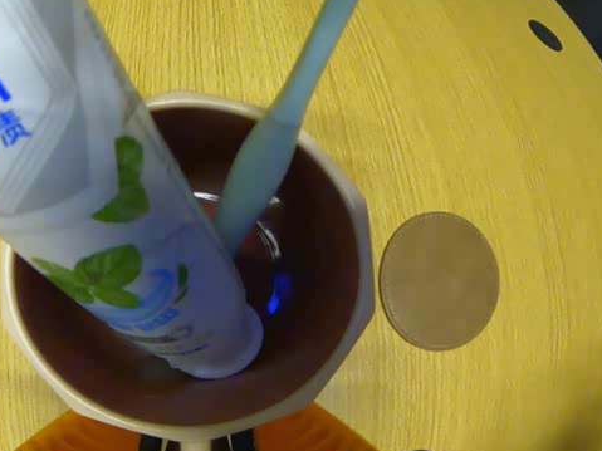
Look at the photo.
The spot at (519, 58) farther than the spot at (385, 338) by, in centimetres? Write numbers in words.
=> Eight centimetres
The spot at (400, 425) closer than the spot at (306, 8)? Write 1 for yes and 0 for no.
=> 1
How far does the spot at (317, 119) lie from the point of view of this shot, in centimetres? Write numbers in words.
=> Twenty-five centimetres
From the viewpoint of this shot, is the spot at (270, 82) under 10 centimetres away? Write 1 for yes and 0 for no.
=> 0
